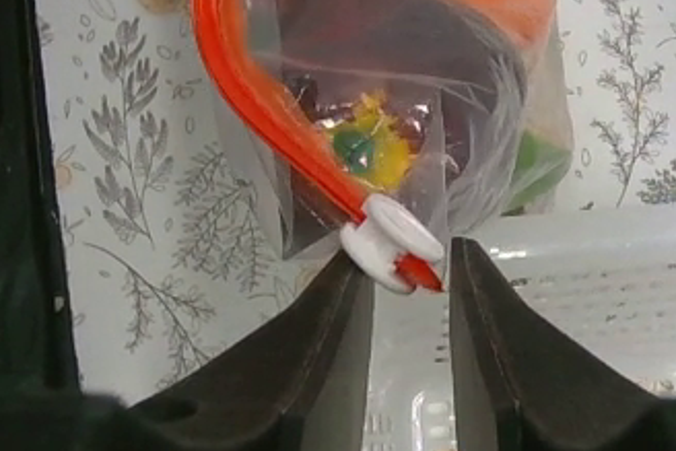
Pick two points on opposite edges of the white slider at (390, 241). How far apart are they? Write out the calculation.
True size ≈ 1.2 cm
Edge pixels: (363, 270), (415, 217)
Size in pixels = √((415 − 363)² + (270 − 217)²) = 74 px
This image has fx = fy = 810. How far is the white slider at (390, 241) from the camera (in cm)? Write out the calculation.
Depth = focal length × true size / size in pixels = 810 × 1.2 / 74 = 13.1 cm
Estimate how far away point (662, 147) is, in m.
0.384
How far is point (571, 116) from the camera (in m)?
0.386
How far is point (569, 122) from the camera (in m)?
0.382
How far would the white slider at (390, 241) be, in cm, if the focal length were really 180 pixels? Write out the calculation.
Depth = focal length × true size / size in pixels = 180 × 1.2 / 74 = 2.9 cm
